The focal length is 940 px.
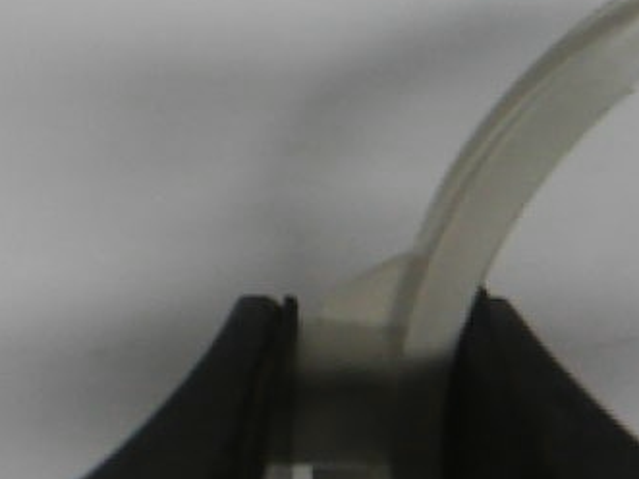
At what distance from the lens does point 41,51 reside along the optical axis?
0.212m

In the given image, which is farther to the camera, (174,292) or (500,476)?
(174,292)

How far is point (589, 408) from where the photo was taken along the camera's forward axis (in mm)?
93

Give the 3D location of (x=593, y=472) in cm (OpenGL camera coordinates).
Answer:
(2.3, -1.9, -8.0)

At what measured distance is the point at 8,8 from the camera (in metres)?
0.210

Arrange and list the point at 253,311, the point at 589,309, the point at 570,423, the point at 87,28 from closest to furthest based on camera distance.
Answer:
the point at 570,423, the point at 253,311, the point at 87,28, the point at 589,309

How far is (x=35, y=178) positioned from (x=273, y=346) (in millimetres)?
122

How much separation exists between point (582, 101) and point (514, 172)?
1.1 centimetres

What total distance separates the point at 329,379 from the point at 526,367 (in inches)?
1.20

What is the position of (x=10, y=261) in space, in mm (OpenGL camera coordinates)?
(-68, -5, -216)

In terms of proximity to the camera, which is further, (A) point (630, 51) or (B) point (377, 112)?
(B) point (377, 112)

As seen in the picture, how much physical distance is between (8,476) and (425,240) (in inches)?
5.54

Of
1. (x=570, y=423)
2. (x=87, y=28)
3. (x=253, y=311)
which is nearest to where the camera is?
(x=570, y=423)

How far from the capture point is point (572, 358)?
0.771ft

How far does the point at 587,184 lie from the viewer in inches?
9.09

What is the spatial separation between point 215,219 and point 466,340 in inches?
4.58

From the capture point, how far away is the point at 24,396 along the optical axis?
21.9cm

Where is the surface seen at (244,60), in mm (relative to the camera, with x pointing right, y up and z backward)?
(-18, 41, -218)

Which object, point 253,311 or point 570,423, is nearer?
point 570,423

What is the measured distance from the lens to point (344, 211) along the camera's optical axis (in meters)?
0.224

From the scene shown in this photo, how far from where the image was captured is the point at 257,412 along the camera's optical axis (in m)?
0.095

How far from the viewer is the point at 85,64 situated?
21.3 centimetres

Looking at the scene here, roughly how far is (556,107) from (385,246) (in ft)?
0.396
